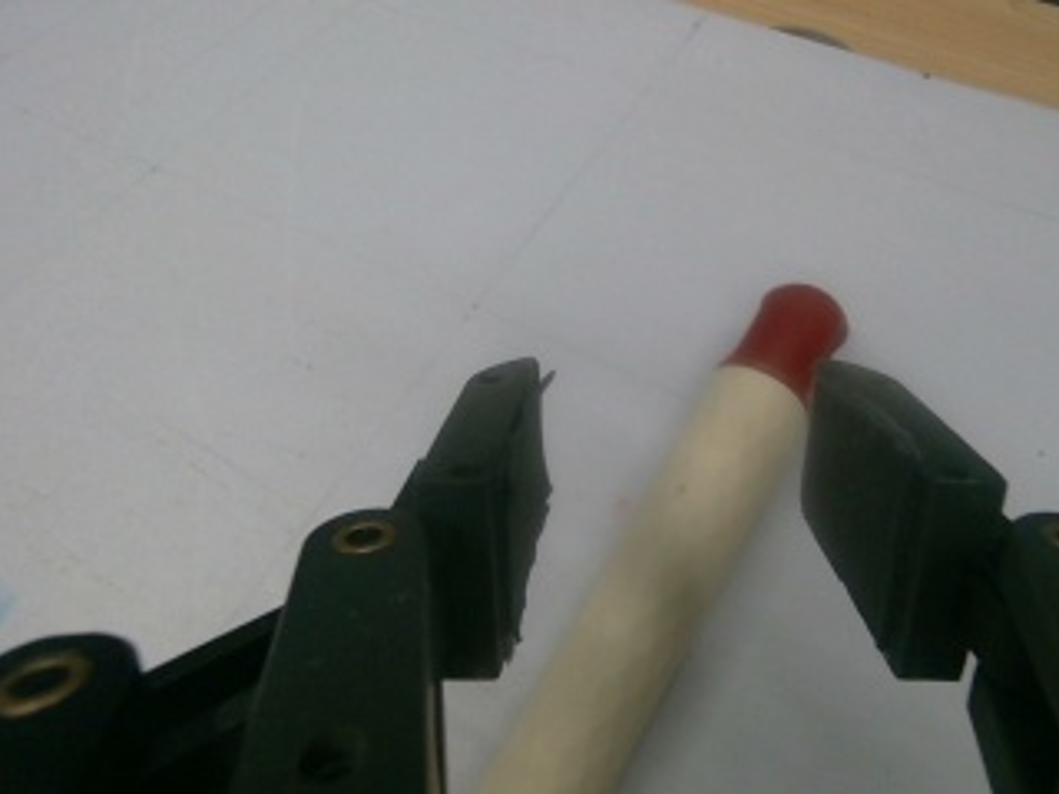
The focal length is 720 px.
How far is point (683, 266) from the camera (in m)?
0.198
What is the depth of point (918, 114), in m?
0.229
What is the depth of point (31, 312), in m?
0.193
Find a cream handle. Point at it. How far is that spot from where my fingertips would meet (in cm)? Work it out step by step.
Where the fingertips would meet: at (674, 438), depth ≈ 11.2 cm
Cream handle: at (680, 544), depth ≈ 13.6 cm
Ahead = object depth − fingertip depth = 13.6 − 11.2 = 2.4 cm
Right of the fingertips ≈ 0.3 cm
Down from the fingertips ≈ 2.1 cm
Total distance = √(ahead² + right² + down²) = √(2.4² + 0.3² + 2.1²) = 3.2 cm
